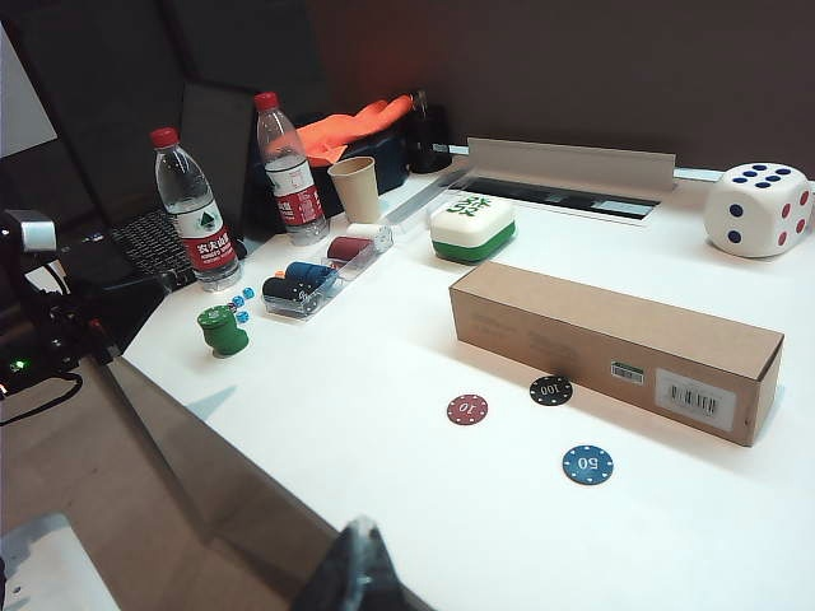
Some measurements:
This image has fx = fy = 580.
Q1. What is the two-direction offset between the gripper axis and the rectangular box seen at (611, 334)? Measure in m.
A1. Shift 0.167 metres right and 0.194 metres down.

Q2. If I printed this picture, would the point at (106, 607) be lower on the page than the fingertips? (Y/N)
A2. Y.

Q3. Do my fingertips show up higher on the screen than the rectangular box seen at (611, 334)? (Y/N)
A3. N.

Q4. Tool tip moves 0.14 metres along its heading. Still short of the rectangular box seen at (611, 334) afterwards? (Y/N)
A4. Y.

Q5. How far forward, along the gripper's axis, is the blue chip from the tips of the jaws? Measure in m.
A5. 0.266 metres along the approach axis.

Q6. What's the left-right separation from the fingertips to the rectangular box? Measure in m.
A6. From here, 0.167 metres right.

